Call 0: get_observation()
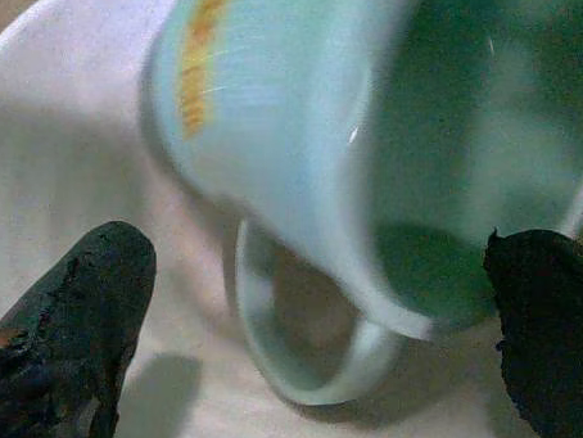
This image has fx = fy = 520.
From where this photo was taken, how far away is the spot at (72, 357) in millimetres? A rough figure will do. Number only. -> 66
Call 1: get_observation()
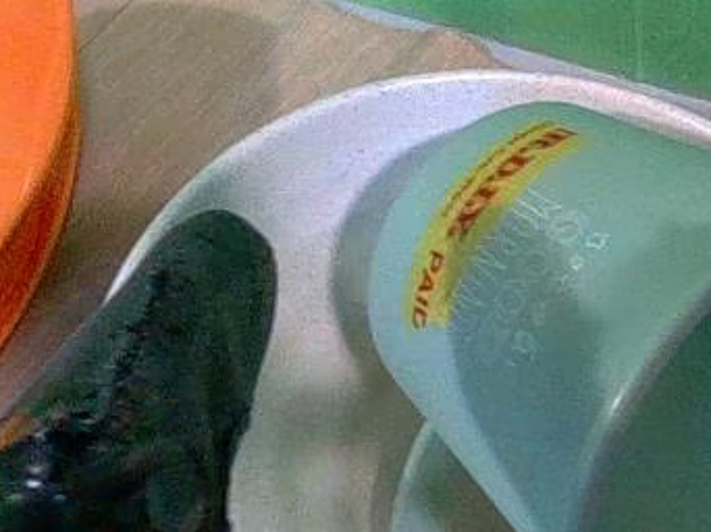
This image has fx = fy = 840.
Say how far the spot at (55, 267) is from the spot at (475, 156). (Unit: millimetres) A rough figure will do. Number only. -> 183
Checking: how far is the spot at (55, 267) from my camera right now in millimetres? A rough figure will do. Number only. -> 291
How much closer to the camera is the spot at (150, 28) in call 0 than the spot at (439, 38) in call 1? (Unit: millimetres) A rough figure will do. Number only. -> 140
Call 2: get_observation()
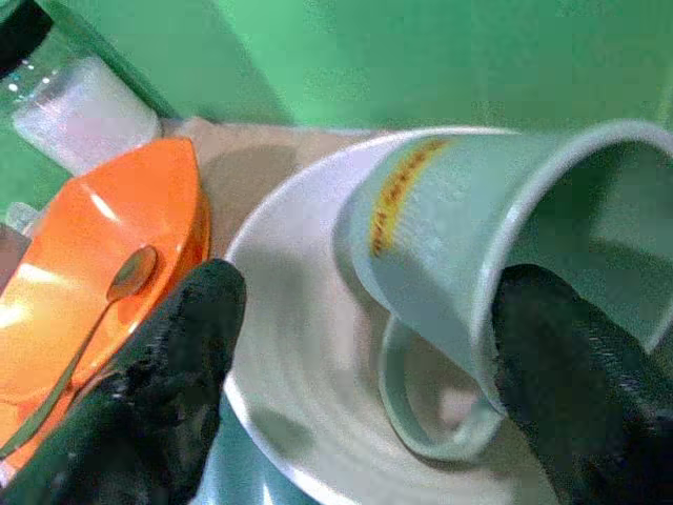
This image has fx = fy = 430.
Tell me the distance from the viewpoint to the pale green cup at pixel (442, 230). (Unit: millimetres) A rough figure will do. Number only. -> 108
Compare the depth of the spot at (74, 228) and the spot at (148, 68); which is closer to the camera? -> spot at (74, 228)
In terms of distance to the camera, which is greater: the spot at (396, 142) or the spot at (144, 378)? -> spot at (396, 142)
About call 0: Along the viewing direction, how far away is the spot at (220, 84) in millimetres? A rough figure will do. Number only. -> 98
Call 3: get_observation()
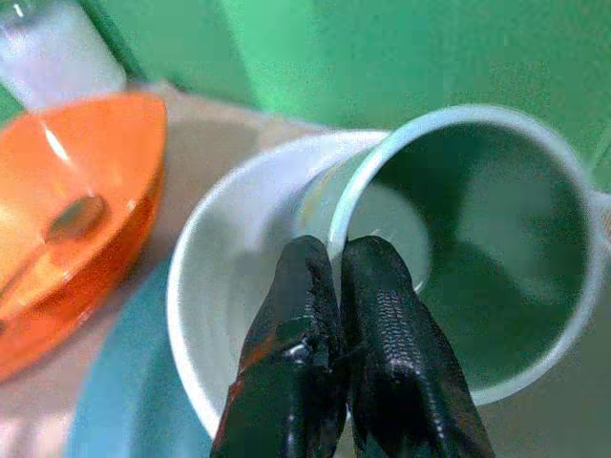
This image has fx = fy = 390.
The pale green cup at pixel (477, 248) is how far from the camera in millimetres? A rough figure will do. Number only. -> 135
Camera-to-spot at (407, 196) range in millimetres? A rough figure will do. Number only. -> 144
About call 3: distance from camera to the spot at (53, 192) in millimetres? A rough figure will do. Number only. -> 277
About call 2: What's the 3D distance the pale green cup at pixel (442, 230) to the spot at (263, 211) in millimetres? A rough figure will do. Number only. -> 87
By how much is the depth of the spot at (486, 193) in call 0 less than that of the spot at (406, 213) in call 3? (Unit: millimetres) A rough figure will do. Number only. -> 31
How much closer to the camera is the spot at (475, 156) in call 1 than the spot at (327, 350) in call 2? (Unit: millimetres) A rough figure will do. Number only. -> 26
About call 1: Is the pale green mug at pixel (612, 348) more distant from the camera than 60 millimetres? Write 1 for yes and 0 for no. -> 1
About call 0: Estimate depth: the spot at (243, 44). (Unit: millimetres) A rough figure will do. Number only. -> 93
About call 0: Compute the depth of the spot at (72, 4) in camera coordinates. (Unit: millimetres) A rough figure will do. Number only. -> 132
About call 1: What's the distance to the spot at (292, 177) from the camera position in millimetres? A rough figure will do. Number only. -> 195
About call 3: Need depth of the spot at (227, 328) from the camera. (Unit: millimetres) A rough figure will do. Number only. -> 148
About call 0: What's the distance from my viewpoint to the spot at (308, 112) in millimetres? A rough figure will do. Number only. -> 76
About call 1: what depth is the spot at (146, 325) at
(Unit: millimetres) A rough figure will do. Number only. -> 75
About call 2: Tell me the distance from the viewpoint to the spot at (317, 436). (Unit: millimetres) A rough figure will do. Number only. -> 142
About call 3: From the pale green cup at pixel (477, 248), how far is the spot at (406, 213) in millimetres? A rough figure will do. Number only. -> 28
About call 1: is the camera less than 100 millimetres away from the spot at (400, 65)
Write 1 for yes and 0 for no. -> 0
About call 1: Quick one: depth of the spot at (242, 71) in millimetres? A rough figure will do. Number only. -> 317
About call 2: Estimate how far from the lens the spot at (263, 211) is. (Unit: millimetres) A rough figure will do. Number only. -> 173
